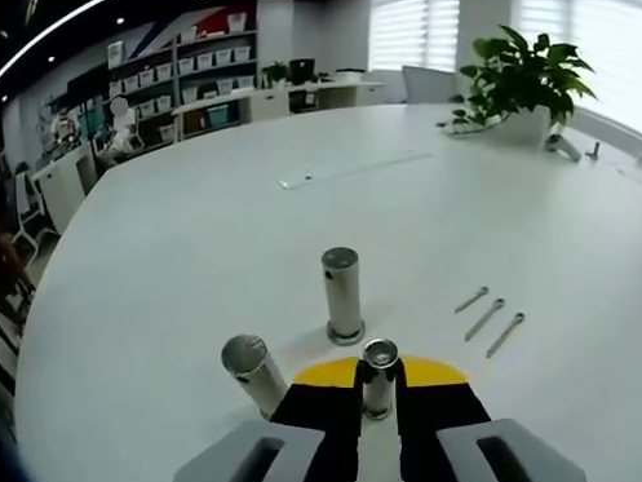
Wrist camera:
Question: Guess how far the spot at pixel (426, 291) is from the lens.
Answer: about 20.1cm

Question: Is the potted plant near (519, 78) in front of the spot at pixel (274, 322), as seen from the camera?
Answer: nope

